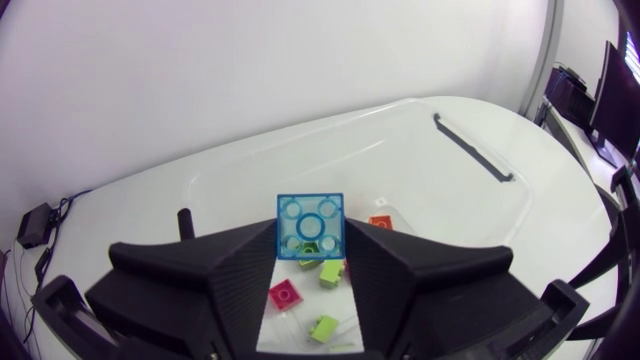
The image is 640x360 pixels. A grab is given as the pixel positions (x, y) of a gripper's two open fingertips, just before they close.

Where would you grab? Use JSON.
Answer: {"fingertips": [[308, 321], [339, 337]]}

